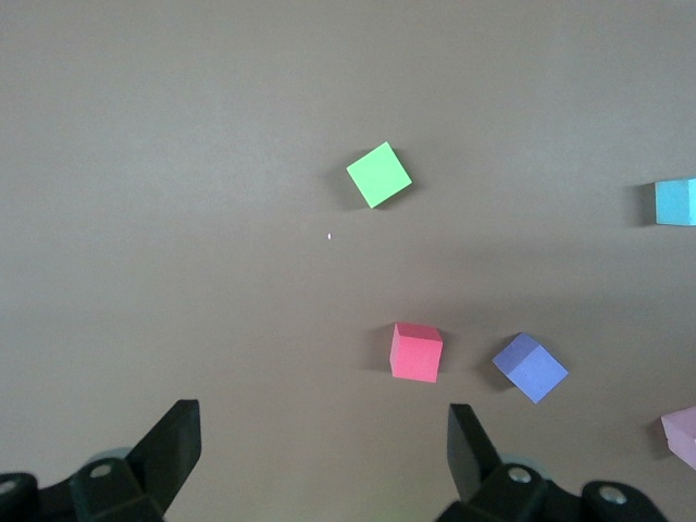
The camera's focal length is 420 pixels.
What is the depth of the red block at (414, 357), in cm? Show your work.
True size ≈ 7.9 cm
Edge pixels: (412, 380), (419, 325)
Size in pixels = √((419 − 412)² + (380 − 325)²) = 55 px
Depth = focal length × true size / size in pixels = 420 × 7.9 / 55 = 60.3 cm
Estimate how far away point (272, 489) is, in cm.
67.2
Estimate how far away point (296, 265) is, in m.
0.615
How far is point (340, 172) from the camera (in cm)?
59.4
